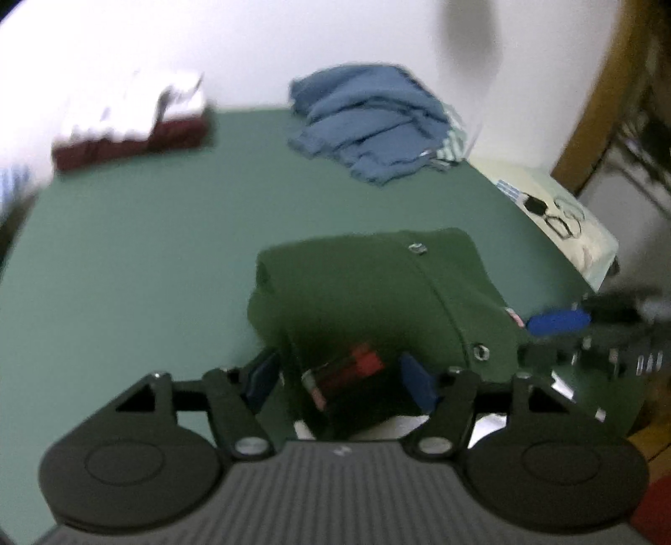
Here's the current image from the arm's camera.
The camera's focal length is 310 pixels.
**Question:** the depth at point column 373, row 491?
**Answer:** From the viewpoint of this photo, point column 373, row 491 is 5 cm away.

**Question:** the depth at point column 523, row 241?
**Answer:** From the viewpoint of this photo, point column 523, row 241 is 42 cm away.

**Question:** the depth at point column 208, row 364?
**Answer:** From the viewpoint of this photo, point column 208, row 364 is 20 cm away.

